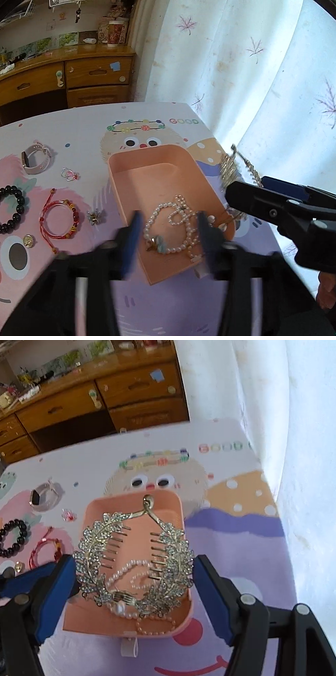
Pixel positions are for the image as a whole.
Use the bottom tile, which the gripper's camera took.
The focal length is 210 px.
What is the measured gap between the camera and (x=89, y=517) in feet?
0.880

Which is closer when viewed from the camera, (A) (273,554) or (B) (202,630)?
(B) (202,630)

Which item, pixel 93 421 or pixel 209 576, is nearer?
pixel 209 576

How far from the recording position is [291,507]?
0.659ft

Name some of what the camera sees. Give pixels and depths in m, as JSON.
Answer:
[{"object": "box", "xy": [99, 622], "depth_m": 0.212}, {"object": "silver leaf-shaped hair comb", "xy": [99, 551], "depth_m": 0.120}]

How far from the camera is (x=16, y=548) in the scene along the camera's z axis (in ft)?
0.966

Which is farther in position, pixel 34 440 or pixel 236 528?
pixel 34 440

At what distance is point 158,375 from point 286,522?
2.371 ft

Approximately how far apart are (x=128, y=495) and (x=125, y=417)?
0.706m

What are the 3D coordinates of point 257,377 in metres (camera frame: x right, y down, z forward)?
(0.129, -0.170, 0.219)

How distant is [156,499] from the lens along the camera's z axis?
279mm

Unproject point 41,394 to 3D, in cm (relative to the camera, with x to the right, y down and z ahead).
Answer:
(-56.8, -53.6, 72.0)

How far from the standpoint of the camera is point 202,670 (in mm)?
169

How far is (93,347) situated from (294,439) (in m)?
1.359

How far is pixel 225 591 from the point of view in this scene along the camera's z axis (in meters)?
0.087

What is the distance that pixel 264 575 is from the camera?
0.220m

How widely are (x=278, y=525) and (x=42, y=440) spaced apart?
119.6 centimetres

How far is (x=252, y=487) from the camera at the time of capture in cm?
29.7
